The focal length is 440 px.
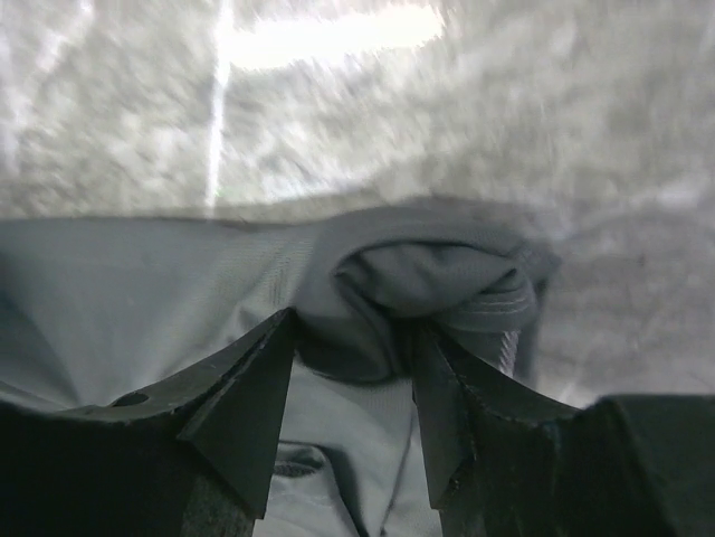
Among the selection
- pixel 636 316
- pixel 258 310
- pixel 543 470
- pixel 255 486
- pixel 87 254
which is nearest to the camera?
pixel 543 470

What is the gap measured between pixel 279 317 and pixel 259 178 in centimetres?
5.0

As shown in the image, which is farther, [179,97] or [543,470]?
[179,97]

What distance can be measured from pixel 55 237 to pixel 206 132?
0.111 metres

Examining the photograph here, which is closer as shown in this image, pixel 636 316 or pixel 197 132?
pixel 636 316

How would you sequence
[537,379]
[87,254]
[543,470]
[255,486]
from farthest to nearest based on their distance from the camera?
[87,254] → [537,379] → [255,486] → [543,470]

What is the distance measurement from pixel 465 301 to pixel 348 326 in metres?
0.039

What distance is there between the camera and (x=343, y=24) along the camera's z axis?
121 mm

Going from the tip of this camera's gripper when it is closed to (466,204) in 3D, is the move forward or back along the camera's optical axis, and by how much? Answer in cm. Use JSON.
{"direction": "back", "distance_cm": 2.1}

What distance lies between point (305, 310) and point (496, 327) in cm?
6.3

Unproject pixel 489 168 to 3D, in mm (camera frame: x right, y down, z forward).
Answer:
(34, -27, 122)

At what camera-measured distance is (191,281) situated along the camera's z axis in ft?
0.583

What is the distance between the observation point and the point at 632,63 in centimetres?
10.0

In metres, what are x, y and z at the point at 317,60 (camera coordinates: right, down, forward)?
(-0.014, -0.060, 0.128)

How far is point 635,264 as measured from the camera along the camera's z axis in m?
0.118

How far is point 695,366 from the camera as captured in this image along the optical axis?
123 mm

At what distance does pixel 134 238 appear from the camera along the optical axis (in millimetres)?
186

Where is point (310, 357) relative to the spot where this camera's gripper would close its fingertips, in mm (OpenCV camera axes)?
(-16, 15, 14)

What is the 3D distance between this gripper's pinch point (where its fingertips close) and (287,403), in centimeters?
6.3

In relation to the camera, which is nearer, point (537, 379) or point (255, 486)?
point (255, 486)

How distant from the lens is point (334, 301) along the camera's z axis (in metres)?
0.142

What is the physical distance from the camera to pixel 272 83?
0.136 m

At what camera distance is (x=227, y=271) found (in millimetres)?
167

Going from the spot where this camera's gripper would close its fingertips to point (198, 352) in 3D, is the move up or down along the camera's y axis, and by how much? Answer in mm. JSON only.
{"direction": "down", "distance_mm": 19}

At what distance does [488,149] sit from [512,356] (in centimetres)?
6.4

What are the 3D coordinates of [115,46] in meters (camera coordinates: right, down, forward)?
(-0.089, -0.077, 0.153)

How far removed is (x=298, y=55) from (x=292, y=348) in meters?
0.091
